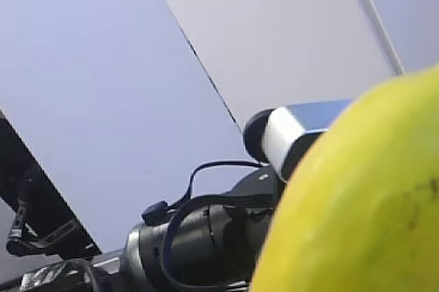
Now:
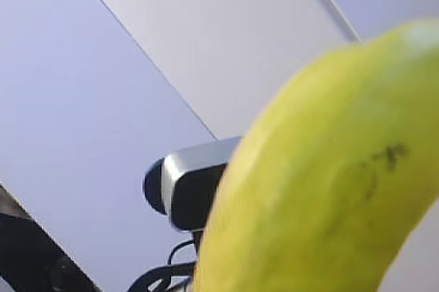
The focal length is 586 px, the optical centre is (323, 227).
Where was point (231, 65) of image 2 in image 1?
[238, 4]
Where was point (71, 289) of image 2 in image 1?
[39, 204]
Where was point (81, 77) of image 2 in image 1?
out of view
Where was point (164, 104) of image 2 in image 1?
[163, 32]
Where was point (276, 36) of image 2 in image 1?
out of view
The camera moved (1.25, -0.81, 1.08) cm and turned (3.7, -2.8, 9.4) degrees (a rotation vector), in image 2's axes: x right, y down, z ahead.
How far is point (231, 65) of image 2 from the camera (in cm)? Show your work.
In image 1: (238, 4)
Lens distortion: small
Corrected for the turn = (238, 4) rotated by (-3.7, 2.8, -9.4) degrees = (237, 62)
Disparity in x = 237 - 231 = 6 px, too small to triangulate
Depth by eye: about 124.3 cm
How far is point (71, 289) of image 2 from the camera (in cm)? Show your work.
In image 1: (39, 204)
Lens distortion: small
Corrected for the turn = (39, 204) rotated by (-3.7, 2.8, -9.4) degrees = (76, 285)
Disparity in x = 76 - 71 = 5 px, too small to triangulate
Depth by eye: about 177.1 cm
